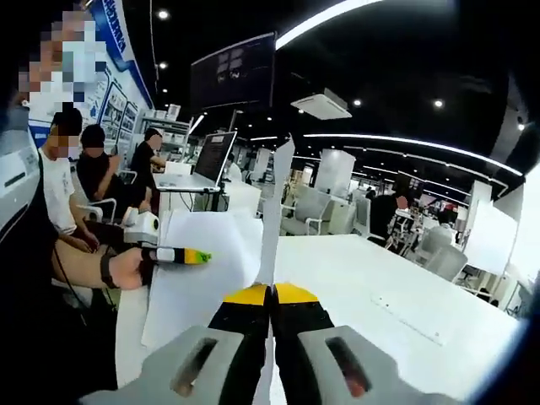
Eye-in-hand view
Calculate the distance from the laptop at (207,164) to the white table at (380,291). Measure in centimeters. Roughly is fine.
Answer:
~88 centimeters.
Say how much deeper the spot at pixel (148,96) sits than the spot at pixel (197,171). Measure in centimeters. Roughly is fine.
Answer:
~236 centimeters.
Is the spot at pixel (362,292) less than 23 centimeters out from the lens?
Answer:
No.
Tell me: the white table at (380,291) or the laptop at (207,164), which is nearer the camera?
Answer:
The white table.
The spot at pixel (256,153) closer than 1000 centimeters to the lens?
Answer:
Yes.
From where the camera stands, is the spot at pixel (398,257) or the spot at pixel (341,265) closer?
Answer:
The spot at pixel (341,265).
